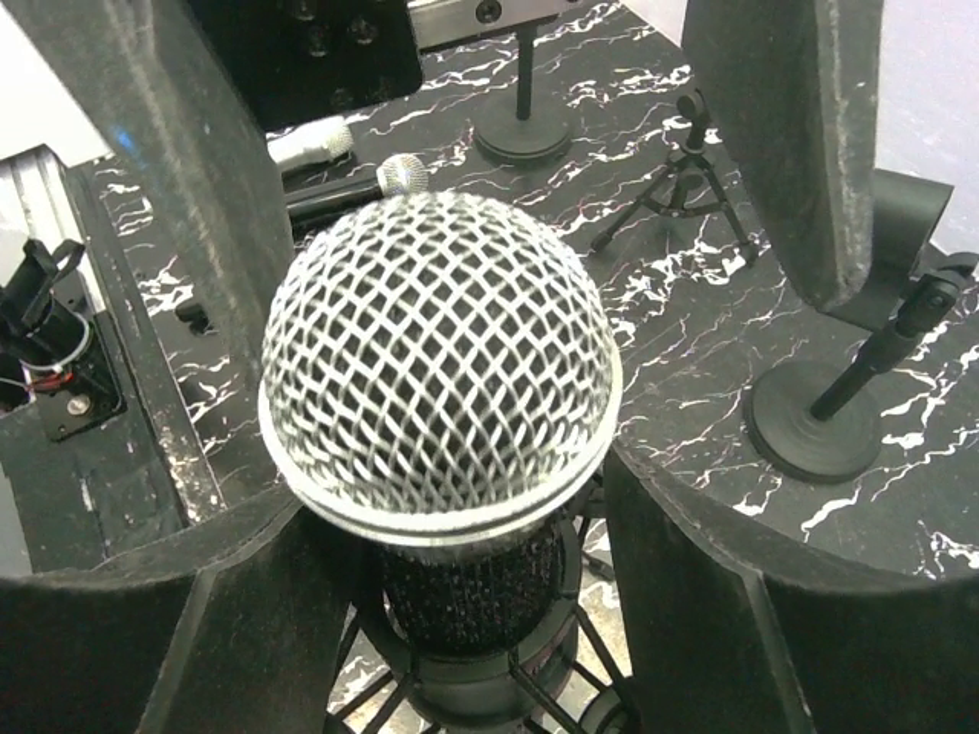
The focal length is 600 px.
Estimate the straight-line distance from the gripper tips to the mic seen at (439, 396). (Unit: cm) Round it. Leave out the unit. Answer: 7
